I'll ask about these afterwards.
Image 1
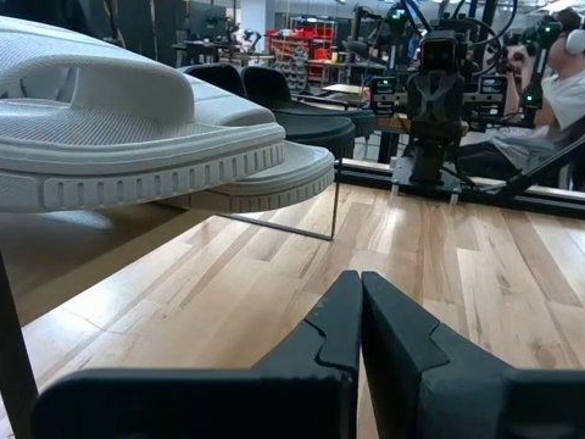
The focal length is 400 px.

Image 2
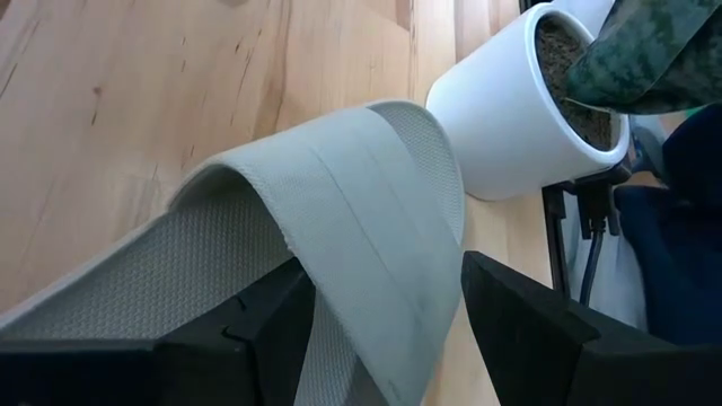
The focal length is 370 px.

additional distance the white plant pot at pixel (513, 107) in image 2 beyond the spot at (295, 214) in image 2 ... 8.3 cm.
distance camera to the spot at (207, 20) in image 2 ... 16.8 cm.
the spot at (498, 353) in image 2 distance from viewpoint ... 8.3 cm.
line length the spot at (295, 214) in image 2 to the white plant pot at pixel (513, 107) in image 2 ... 13.4 cm.
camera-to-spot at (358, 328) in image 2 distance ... 10.4 cm.
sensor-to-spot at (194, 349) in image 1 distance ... 34.0 cm.
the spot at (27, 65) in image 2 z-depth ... 12.5 cm.
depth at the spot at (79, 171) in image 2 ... 12.6 cm.
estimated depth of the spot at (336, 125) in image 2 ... 12.4 cm.
